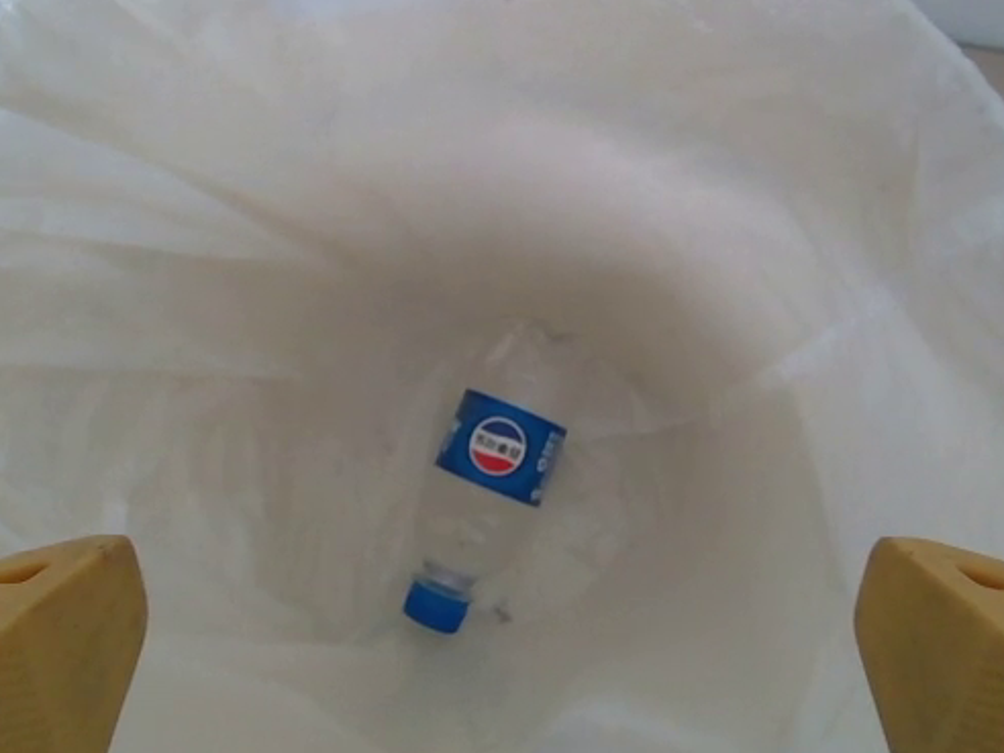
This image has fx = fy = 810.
Okay, and how long is the blue-labelled bottle? About 15 centimetres
Width across the blue-labelled bottle, please. About 5 centimetres
For this image, determine the depth of the blue cap. About 39 centimetres
